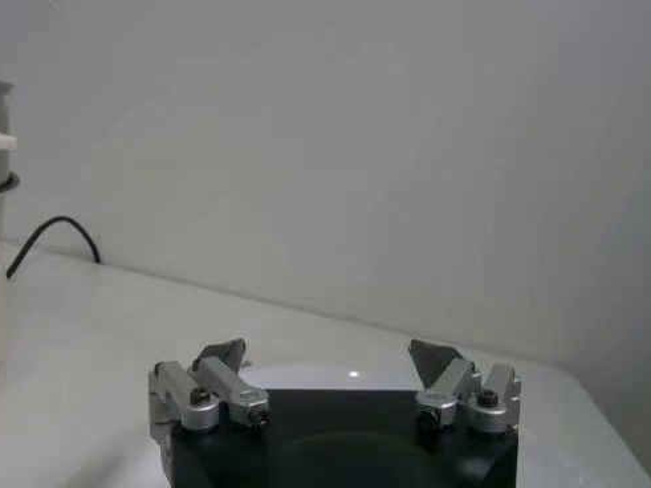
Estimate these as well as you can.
In this picture, how far from the camera is pixel (117, 456)?
a) 27.4 cm
b) 55.0 cm
a)
In this picture, how far from the camera is pixel (371, 444)?
a) 13.4 cm
b) 6.5 cm
c) 3.1 cm
d) 1.5 cm
a)
In this picture, how far from the camera is pixel (452, 277)?
a) 103.4 cm
b) 50.8 cm
b)
In this picture, how far from the camera is pixel (467, 240)?
a) 32.5 cm
b) 115.3 cm
c) 49.5 cm
d) 75.6 cm
c)
In this picture, how far from the camera is pixel (407, 383)?
a) 21.0 cm
b) 41.2 cm
c) 10.7 cm
b)
In this picture, how far from the camera is pixel (56, 306)?
a) 27.6 cm
b) 45.4 cm
b)
Pixel (631, 381) and pixel (407, 383): distance?
a) 6.5 cm
b) 13.5 cm
c) 3.2 cm
d) 28.0 cm
d)
